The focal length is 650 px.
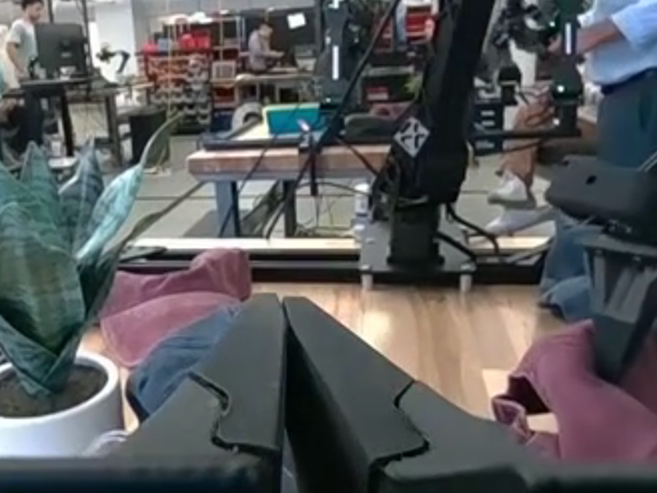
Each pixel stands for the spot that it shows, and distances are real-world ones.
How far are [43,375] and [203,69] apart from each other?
4.89 metres

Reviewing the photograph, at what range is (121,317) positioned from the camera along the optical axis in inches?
24.17

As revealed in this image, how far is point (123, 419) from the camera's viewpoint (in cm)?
40.5

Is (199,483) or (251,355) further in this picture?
(251,355)

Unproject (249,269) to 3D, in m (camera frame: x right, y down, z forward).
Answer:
(-0.094, 0.026, 0.748)

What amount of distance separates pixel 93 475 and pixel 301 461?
0.196ft

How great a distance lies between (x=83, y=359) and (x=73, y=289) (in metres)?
0.09

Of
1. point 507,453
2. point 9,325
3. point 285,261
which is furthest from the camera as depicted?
point 285,261

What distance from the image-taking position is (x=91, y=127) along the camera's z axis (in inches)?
194.19

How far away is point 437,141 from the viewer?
2.289 feet

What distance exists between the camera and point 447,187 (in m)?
0.74

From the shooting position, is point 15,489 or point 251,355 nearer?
point 15,489

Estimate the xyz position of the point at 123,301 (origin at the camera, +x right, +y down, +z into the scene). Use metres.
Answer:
(-0.207, 0.055, 0.630)

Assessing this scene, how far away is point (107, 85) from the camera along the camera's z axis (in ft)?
16.11

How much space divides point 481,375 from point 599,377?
158mm

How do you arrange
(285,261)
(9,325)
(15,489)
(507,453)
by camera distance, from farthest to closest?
(285,261) > (9,325) > (507,453) > (15,489)

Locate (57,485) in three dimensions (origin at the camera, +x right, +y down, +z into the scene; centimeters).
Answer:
(-1.4, 1.3, 3.3)

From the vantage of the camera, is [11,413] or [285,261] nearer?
[11,413]

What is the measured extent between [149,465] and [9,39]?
5.47m

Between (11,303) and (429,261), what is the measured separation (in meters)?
0.52

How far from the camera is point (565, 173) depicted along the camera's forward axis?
38.2 cm

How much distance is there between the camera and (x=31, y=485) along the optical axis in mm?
33

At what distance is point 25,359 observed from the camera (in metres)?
0.36
